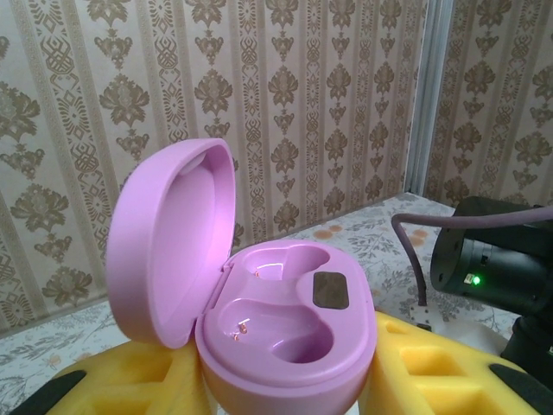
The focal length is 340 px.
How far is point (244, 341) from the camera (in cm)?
7.2
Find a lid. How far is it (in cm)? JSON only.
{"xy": [166, 257], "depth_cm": 7.8}
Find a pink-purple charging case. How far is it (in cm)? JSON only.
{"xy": [281, 313], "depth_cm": 7.8}
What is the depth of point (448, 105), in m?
0.83
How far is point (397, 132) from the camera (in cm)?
86.7
